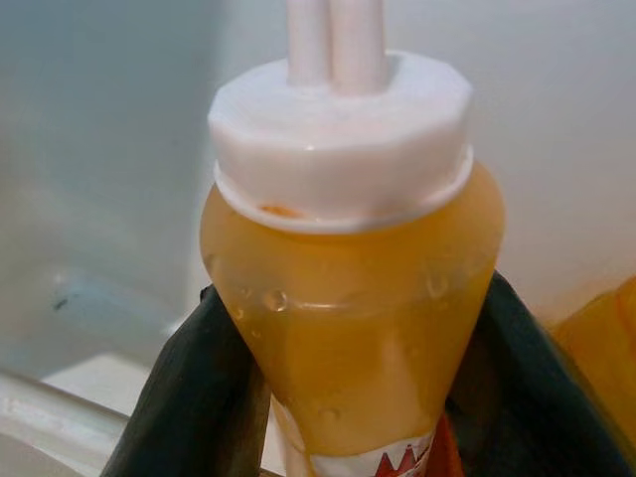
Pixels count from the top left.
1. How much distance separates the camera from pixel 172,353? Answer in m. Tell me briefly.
Around 0.061 m.
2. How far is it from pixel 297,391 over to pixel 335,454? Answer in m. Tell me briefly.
About 0.012 m apart.
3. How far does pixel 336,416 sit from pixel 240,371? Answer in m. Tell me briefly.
Roughly 0.017 m in a straight line.
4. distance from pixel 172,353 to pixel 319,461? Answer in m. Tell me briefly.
About 0.030 m, straight-line.
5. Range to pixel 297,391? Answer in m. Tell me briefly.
Roughly 0.064 m from the viewpoint.
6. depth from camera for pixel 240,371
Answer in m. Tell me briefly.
Looks like 0.061 m.
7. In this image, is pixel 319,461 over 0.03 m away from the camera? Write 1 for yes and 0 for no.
1
